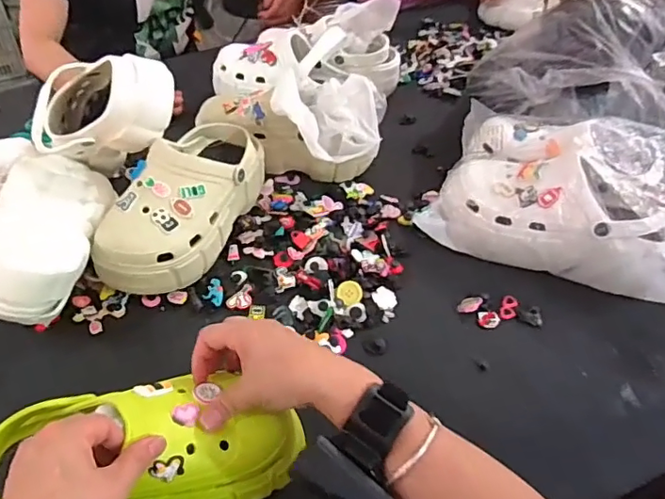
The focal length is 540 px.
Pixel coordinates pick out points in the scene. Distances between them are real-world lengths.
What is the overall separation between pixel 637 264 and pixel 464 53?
55.0 cm

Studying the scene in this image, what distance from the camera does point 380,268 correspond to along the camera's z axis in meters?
0.66

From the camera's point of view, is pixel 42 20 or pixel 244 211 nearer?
pixel 244 211

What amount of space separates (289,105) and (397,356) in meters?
0.34

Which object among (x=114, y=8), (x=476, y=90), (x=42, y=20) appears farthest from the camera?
(x=114, y=8)

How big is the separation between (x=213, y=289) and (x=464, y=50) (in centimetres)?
67.4

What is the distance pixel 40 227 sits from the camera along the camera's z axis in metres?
0.54

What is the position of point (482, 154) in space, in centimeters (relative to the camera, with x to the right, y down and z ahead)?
(19.2, -12.0, 72.9)

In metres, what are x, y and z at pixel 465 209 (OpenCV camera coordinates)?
(0.158, -0.046, 0.671)

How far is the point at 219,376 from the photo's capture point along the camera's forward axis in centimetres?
46.3

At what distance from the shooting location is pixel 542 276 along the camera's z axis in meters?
0.67

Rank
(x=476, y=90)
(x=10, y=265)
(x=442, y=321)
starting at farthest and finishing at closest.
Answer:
(x=476, y=90) → (x=442, y=321) → (x=10, y=265)

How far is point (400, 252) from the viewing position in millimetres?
685

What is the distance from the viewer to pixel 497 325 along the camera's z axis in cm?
61.8

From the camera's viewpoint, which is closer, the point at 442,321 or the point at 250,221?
the point at 442,321

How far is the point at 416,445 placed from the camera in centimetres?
36.8

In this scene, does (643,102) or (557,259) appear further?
(643,102)

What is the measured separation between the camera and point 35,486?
0.949 feet

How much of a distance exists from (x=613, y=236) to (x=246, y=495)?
471mm

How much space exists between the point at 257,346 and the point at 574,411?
0.34 meters

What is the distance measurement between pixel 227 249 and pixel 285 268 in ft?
0.27

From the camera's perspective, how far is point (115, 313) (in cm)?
59.7

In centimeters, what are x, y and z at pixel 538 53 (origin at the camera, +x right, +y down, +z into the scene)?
(27.0, -25.8, 76.7)
